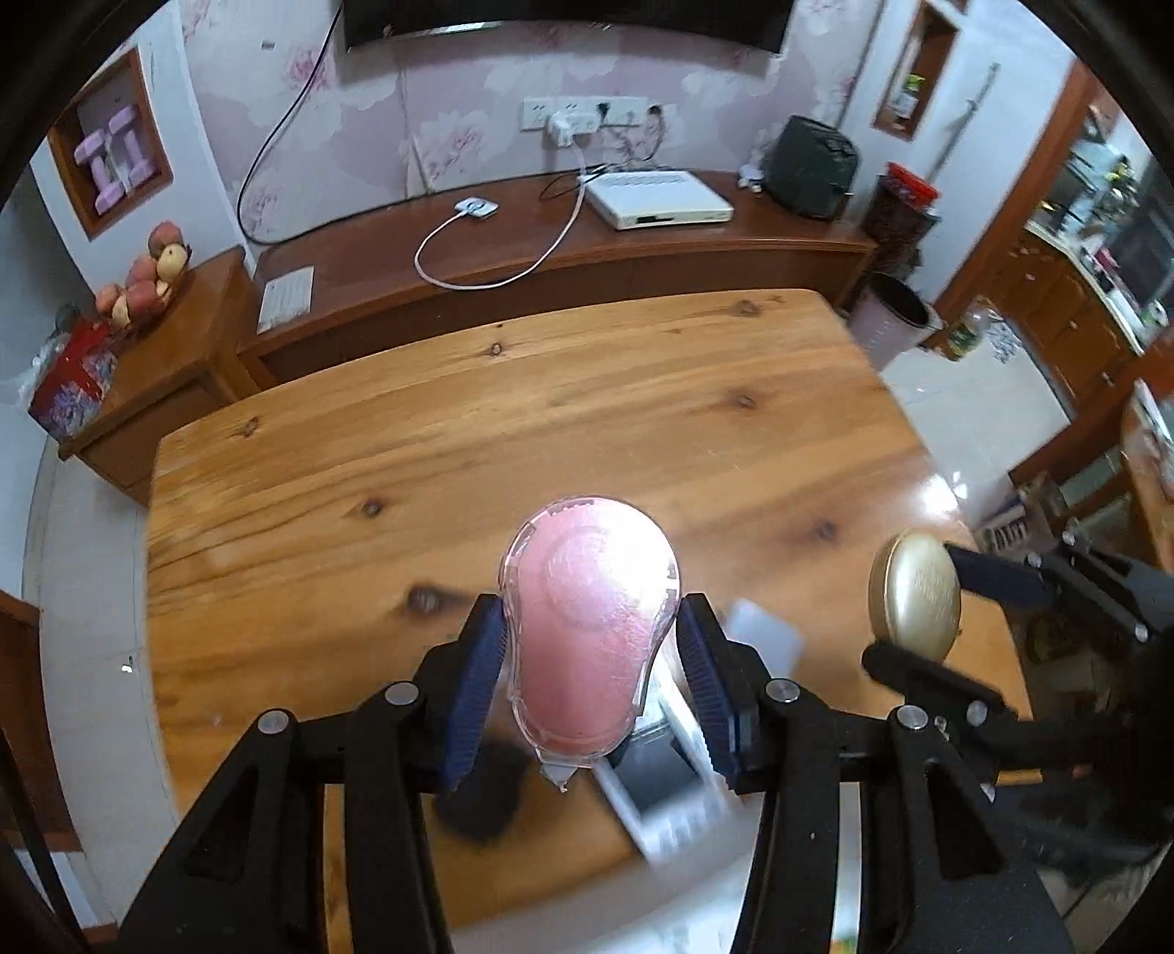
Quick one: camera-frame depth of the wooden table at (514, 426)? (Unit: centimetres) 28.9 cm
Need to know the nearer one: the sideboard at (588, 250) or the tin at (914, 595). The tin
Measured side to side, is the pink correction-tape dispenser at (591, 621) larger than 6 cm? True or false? False
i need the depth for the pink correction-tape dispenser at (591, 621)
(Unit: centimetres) 10.9 cm
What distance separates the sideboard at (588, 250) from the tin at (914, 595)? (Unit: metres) 0.895 m
